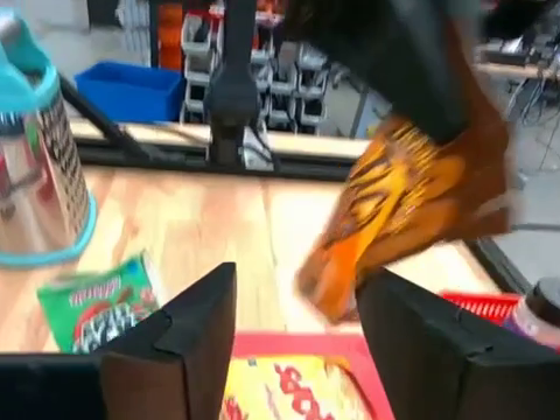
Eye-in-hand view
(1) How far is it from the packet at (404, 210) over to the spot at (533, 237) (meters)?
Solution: 2.450m
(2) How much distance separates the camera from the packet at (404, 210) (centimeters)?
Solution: 11.7cm
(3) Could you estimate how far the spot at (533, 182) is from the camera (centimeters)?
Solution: 272.2cm
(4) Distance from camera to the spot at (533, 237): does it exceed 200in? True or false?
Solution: False
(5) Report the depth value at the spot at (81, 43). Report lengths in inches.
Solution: 141.6in
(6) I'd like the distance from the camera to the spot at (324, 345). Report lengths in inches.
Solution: 13.0in
